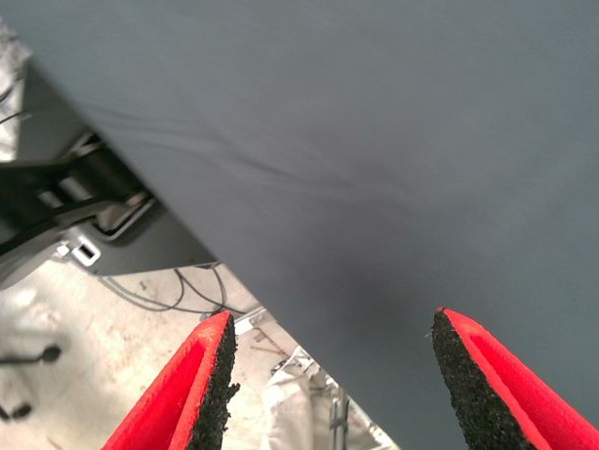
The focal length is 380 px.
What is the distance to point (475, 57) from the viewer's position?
0.22 m

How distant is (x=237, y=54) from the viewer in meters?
0.23

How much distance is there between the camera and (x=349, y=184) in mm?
252

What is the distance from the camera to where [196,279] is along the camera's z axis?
4.490 feet

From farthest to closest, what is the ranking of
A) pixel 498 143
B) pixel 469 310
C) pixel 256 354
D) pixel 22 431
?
pixel 22 431, pixel 256 354, pixel 469 310, pixel 498 143

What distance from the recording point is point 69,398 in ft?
5.45

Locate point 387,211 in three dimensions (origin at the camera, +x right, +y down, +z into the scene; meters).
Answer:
(0.060, -0.009, 0.255)

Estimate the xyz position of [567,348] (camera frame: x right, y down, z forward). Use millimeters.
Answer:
(201, 93, 276)

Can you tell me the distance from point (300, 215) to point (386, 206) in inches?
2.31

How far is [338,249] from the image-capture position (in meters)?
0.27

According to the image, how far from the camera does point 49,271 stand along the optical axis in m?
1.44

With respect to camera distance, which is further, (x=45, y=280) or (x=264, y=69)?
(x=45, y=280)

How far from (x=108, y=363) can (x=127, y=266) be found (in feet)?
2.76

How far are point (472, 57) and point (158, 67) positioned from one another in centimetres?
19.0

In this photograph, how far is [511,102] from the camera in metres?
0.22

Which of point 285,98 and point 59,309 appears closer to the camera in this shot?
point 285,98

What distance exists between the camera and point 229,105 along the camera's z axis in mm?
242

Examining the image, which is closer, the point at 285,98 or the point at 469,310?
the point at 285,98

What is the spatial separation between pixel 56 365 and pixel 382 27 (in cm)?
191.2

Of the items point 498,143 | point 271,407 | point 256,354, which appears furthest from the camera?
point 256,354

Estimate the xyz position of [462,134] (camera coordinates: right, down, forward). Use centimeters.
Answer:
(10.1, -5.6, 23.2)

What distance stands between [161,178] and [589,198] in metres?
0.28

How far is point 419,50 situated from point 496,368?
7.78 inches
